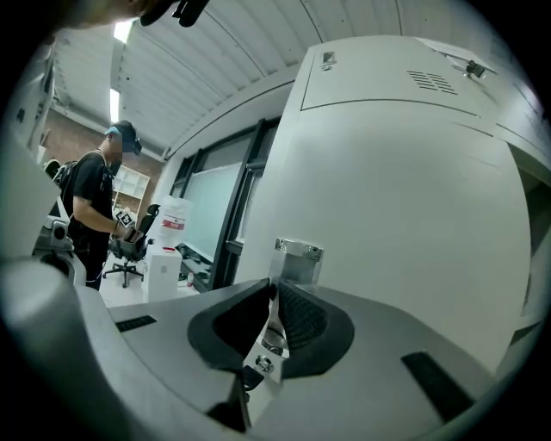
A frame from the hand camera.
1. Distance of the spot at pixel (223,234) from the lens?
(A) 4.59 meters
(B) 1.22 meters
(C) 2.95 meters
(D) 1.90 meters
B
2. Please report the distance between the lens and the spot at pixel (251,148).
(A) 0.91 meters
(B) 1.37 meters
B
3. Say the depth of the spot at pixel (299,109).
(A) 0.16 meters
(B) 0.09 meters
A
4. If I drew a straight line from the spot at pixel (223,234) to the spot at pixel (169,136), how long would it be?
(A) 1.55 meters
(B) 3.28 meters
(C) 6.95 meters
B
5. Who is nearer to the camera, the spot at pixel (169,136) or the spot at pixel (324,164)?
(A) the spot at pixel (169,136)
(B) the spot at pixel (324,164)
B
6. Which one is farther, camera-wise: the spot at pixel (286,247) or the spot at pixel (223,113)?
(A) the spot at pixel (223,113)
(B) the spot at pixel (286,247)
A
7. Roughly how far is the spot at pixel (299,109) from the spot at pixel (223,113) in the actual scene?
(A) 2.05 meters
(B) 1.28 meters
A
